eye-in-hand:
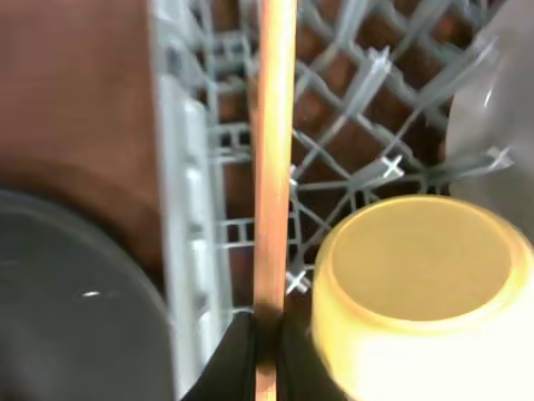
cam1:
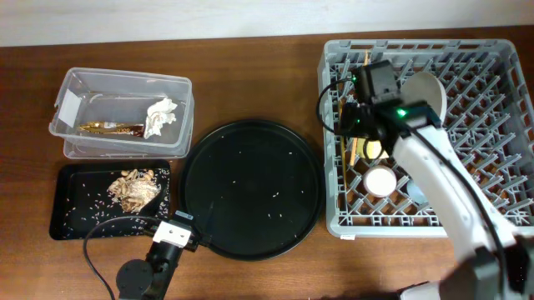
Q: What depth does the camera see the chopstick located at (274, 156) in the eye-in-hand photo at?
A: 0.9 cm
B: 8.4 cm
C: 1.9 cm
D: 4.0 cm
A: B
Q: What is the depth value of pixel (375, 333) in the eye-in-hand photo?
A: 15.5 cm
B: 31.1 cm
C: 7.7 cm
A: A
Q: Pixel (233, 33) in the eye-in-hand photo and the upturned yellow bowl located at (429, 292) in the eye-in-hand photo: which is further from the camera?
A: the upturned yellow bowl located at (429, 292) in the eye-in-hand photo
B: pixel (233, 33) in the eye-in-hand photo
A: B
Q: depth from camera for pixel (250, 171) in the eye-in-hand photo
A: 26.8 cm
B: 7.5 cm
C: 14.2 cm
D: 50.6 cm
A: A
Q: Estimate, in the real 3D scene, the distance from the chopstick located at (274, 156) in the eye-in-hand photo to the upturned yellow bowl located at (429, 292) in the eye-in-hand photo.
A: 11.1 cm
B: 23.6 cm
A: A
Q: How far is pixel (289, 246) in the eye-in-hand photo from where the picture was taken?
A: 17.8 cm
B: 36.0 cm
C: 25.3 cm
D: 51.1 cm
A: C
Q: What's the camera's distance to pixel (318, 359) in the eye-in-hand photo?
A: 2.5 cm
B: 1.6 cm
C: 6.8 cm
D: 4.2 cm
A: C
